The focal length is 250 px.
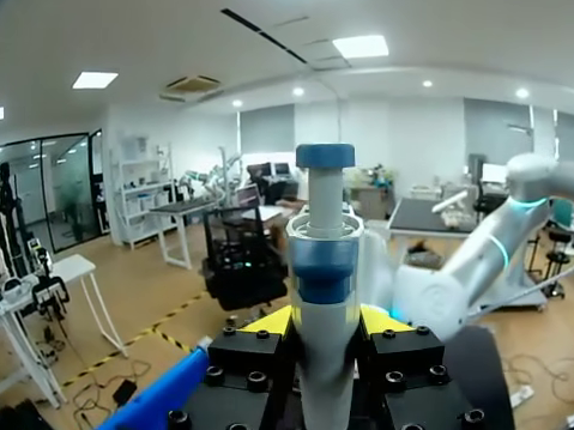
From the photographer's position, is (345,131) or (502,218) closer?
(502,218)

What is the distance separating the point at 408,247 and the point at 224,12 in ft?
10.14

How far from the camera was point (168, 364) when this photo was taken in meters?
1.42

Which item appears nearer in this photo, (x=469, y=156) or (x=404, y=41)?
(x=404, y=41)

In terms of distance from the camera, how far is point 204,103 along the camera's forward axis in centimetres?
462.5

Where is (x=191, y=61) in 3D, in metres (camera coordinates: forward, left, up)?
(2.715, 1.321, 1.962)

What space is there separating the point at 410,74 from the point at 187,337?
4.31 m

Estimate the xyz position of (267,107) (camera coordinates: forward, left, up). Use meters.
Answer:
(5.860, 0.527, 2.636)

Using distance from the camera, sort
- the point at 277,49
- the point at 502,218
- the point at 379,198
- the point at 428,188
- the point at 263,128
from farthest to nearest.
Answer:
1. the point at 263,128
2. the point at 379,198
3. the point at 428,188
4. the point at 277,49
5. the point at 502,218

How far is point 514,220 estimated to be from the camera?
0.34 meters

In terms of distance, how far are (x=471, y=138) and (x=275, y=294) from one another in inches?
193.52

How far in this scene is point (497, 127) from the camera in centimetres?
361.5

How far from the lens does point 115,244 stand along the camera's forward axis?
4077 mm

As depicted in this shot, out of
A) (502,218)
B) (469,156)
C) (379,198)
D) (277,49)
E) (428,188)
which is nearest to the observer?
(502,218)

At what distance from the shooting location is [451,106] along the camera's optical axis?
400.2 centimetres

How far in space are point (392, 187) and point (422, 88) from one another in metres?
2.00

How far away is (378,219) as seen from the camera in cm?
382.4

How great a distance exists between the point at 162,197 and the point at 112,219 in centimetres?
113.7

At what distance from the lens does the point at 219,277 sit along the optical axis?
1676 mm

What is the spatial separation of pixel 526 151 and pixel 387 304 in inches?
231.17

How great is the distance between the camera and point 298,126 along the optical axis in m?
5.62

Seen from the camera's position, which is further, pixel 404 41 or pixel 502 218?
pixel 404 41

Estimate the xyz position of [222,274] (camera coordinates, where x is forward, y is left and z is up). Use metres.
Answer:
(1.690, 0.453, -0.411)
